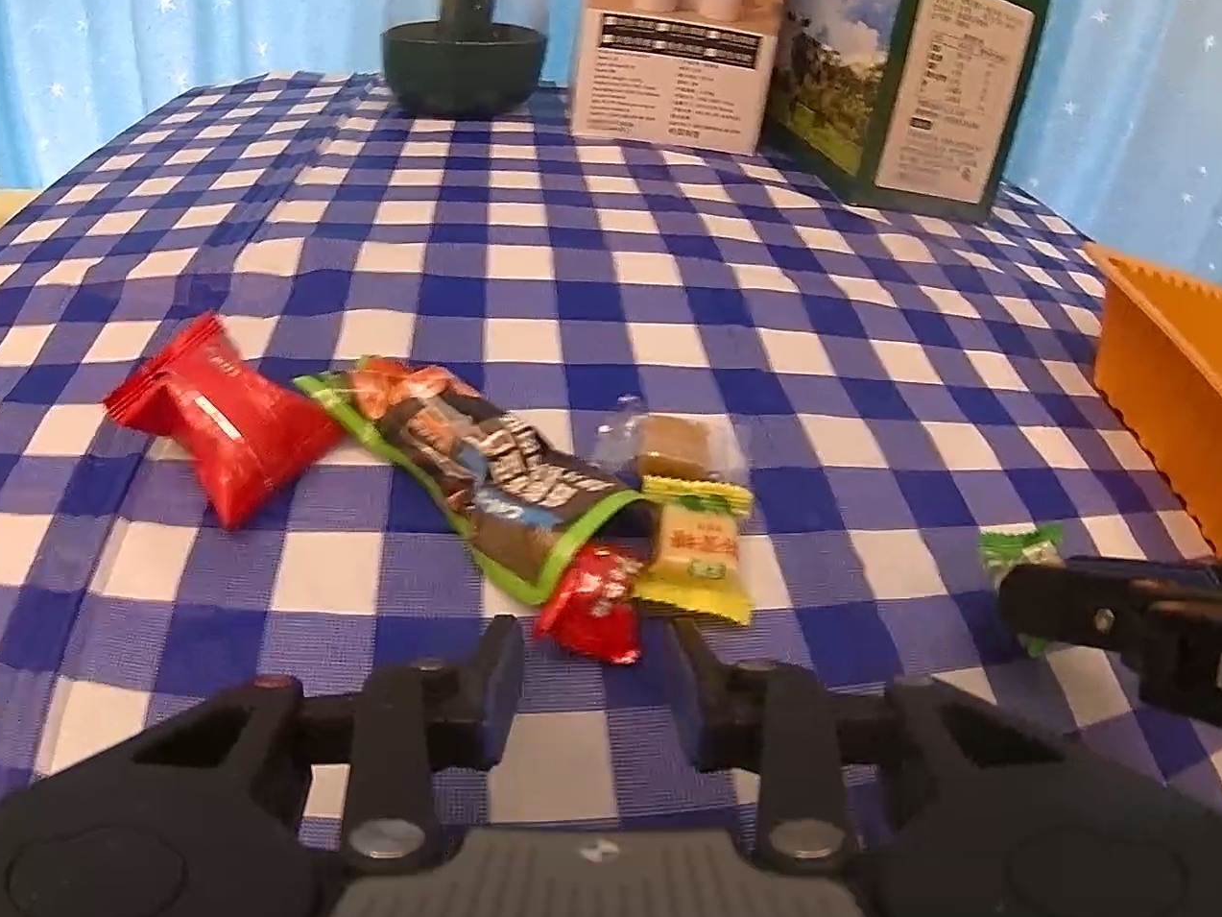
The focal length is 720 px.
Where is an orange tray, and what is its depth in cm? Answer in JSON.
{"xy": [1201, 382], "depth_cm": 22.3}
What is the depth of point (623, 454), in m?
0.222
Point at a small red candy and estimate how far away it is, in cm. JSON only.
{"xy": [593, 616], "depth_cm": 16.9}
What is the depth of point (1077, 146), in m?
0.660
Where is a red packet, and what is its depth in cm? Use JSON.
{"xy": [246, 430], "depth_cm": 18.6}
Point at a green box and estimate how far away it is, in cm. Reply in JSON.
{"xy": [913, 27], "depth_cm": 34.7}
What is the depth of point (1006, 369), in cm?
30.7
